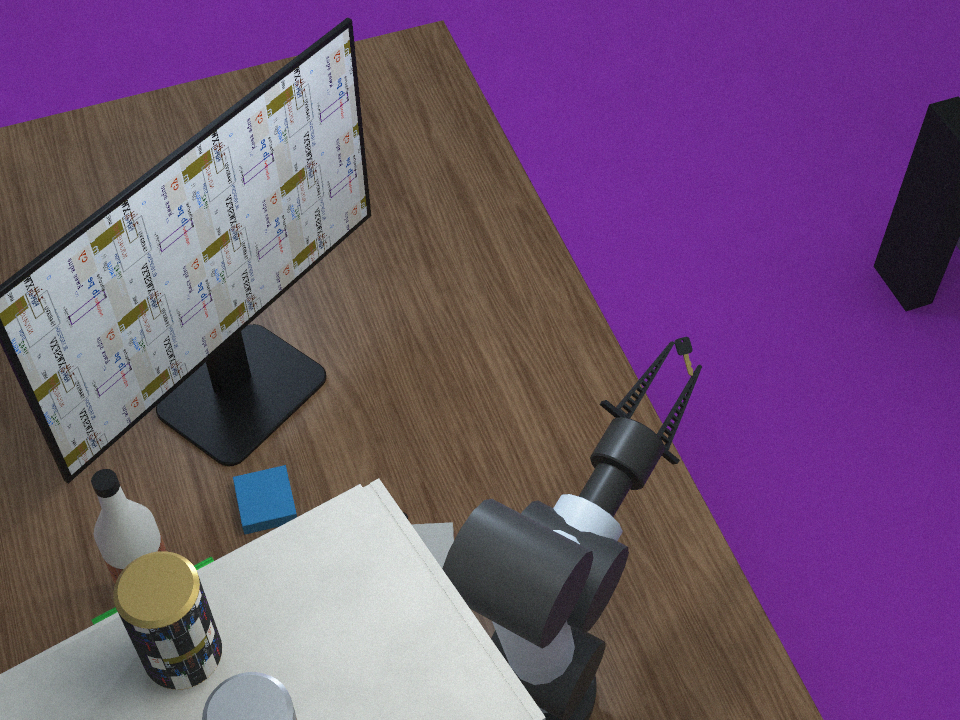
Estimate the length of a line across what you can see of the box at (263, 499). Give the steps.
Actual size ≈ 7.5 cm
Edge pixels: (238, 505), (291, 493)
Apparent size = sqrt((291 - 238)^2 + (505 - 493)^2) = 54 px
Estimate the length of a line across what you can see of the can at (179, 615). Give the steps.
Actual size ≈ 6.4 cm
Edge pixels: (129, 636), (208, 604)
Apparent size = sqrt((208 - 129)^2 + (636 - 604)^2) = 85 px
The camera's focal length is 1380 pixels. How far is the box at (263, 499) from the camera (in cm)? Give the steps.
Depth = focal length * actual size / apparent size = 1380 * 7.5 / 54 = 191.7 cm
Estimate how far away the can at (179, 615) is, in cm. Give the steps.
Depth = focal length * actual size / apparent size = 1380 * 6.4 / 85 = 103.9 cm
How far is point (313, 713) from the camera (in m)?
1.125
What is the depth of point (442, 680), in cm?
114.2
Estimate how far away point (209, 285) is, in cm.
184.4
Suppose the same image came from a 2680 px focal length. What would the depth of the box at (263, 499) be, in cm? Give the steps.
Depth = focal length * actual size / apparent size = 2680 * 7.5 / 54 = 372.2 cm
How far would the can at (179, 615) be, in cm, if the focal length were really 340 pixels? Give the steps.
Depth = focal length * actual size / apparent size = 340 * 6.4 / 85 = 25.6 cm
